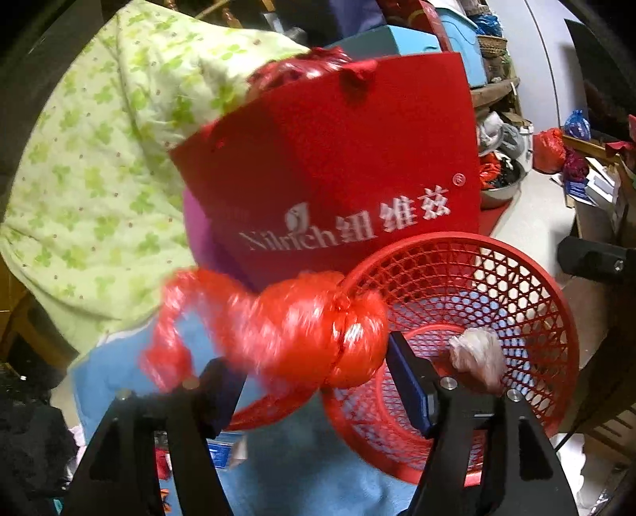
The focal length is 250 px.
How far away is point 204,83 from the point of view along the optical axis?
435 millimetres

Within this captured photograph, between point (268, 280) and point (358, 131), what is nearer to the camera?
point (358, 131)

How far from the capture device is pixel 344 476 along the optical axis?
20.4 cm

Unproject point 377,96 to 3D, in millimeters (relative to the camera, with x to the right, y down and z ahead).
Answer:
(48, -142, 154)

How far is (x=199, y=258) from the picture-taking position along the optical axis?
1.647ft

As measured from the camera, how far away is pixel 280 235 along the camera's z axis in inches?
10.85

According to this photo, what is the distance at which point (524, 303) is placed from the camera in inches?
7.69

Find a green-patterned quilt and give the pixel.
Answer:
(99,166)

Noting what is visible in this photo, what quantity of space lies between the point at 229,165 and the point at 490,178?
45.67 inches

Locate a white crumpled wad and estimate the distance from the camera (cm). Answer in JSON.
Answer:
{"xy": [476, 357], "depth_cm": 22.1}

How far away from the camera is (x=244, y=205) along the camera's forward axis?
0.833 ft

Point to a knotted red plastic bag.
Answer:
(302, 337)

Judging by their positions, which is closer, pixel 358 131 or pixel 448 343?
pixel 358 131

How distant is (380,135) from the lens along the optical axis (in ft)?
0.588

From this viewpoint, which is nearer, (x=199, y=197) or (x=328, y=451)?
(x=328, y=451)

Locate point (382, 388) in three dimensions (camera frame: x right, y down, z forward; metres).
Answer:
(0.082, 0.145, 0.274)

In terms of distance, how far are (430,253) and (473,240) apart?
53mm

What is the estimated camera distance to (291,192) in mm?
223

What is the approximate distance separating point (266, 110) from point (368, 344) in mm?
180

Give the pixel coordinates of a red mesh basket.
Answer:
[529, 286]

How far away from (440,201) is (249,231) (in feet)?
0.740
